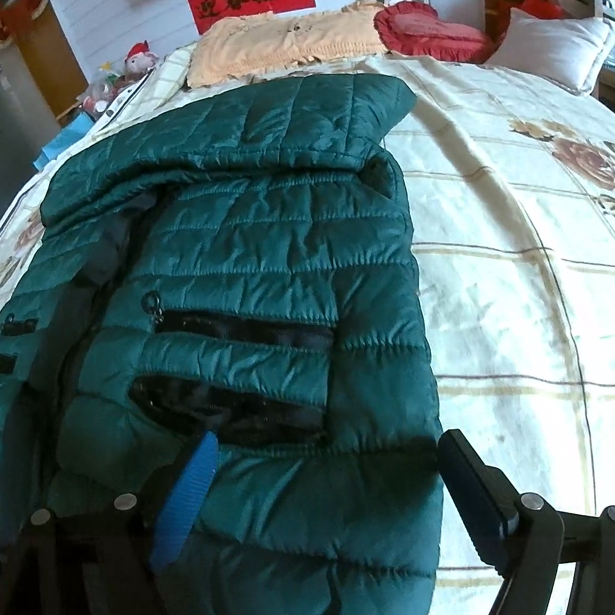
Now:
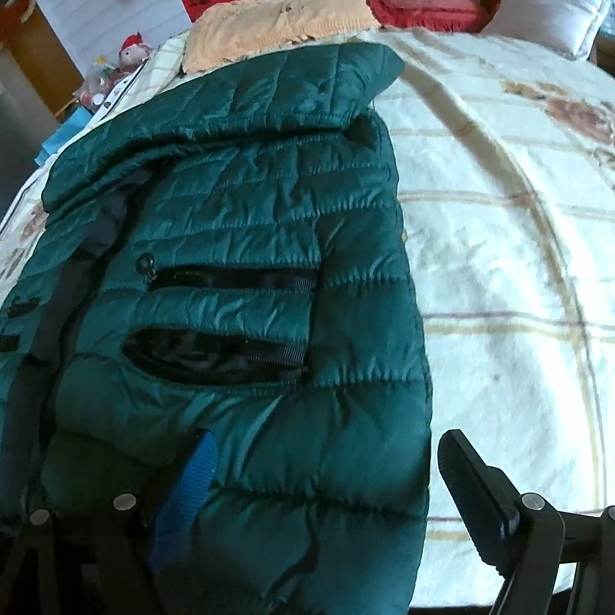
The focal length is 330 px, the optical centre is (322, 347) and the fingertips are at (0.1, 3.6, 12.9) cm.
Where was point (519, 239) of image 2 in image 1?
[528, 297]
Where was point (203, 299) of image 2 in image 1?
[215, 351]
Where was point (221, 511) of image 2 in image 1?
[241, 567]
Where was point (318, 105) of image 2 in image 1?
[333, 143]
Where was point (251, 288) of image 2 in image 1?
[266, 343]
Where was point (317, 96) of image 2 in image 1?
[333, 134]
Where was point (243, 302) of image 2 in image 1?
[259, 359]
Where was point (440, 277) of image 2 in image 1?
[452, 336]
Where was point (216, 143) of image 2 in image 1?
[224, 173]
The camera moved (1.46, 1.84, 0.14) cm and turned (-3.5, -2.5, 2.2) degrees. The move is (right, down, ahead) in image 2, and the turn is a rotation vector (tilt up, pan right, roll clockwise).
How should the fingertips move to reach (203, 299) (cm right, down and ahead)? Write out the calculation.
Same point in image 1: (215, 351)
Lens distortion: small
With the camera's turn undone = (215, 351) rotated by (3.5, 2.5, -2.2) degrees = (230, 335)
Parallax in y = 335 − 299 = 36 px
Pixels from centre = 335 − 347 = -12 px
Depth = (focal length × move down − pixels from centre × move ahead) / parallax = (330 × 1.84 − (-12) × 0.14) / 36 = (607.2 − (-1.68)) / 36 = 608.88 / 36 = 16.9 cm
Right of the camera ≈ -6.5 cm
Down from the camera ≈ -2.6 cm
Offset = (right, down, depth) − fingertips = (-6.5, -2.6, 16.9) − (0.1, 3.6, 12.9) = (-6.6, -6.2, 4.0) cm
Would the fingertips close on that exact spot? no
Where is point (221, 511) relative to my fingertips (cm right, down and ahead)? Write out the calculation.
Same point in image 1: (241, 567)
Lens distortion: large, but it mostly cancels out here
With the camera's turn undone = (241, 567) rotated by (3.5, 2.5, -2.2) degrees = (267, 540)
Parallax in x = 267 − 221 = 46 px
Pixels from centre = 267 − 322 = -55 px
Depth = (focal length × move right − pixels from centre × move ahead) / parallax = (330 × 1.46 − (-55) × 0.14) / 46 = (481.8 − (-7.7)) / 46 = 489.5 / 46 = 10.6 cm
Right of the camera ≈ -3.8 cm
Down from the camera ≈ 6.0 cm
Offset = (right, down, depth) − fingertips = (-3.8, 6.0, 10.6) − (0.1, 3.6, 12.9) = (-3.9, 2.4, -2.3) cm
Would the fingertips close on that exact spot? maybe
